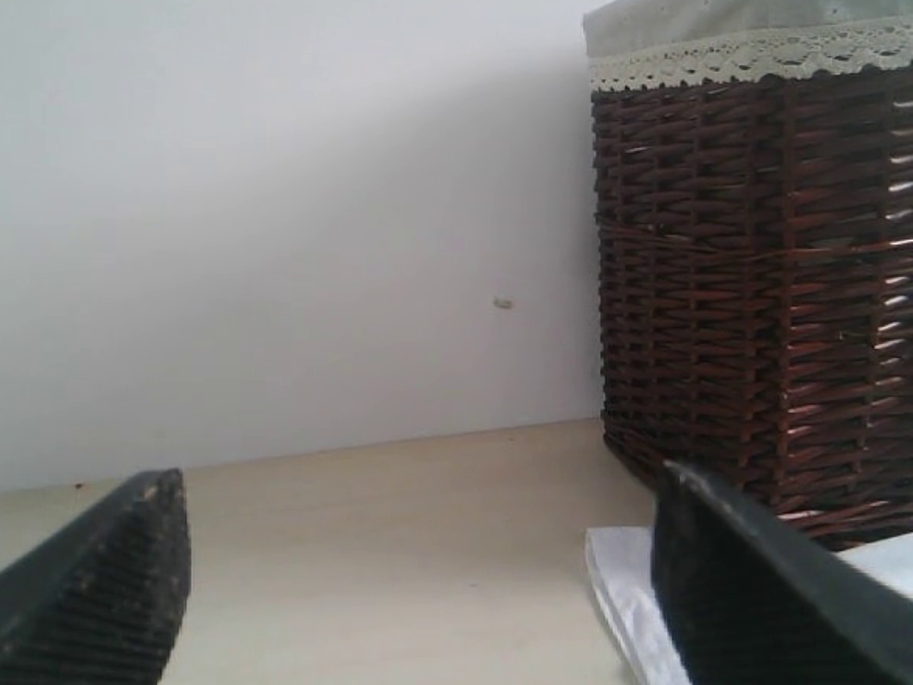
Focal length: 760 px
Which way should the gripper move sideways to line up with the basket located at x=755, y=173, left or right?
right
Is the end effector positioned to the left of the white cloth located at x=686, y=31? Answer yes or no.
yes
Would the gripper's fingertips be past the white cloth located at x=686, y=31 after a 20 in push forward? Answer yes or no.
yes
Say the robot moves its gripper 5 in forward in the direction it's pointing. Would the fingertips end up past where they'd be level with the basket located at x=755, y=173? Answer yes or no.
no
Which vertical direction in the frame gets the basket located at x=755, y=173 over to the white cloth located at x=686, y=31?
up
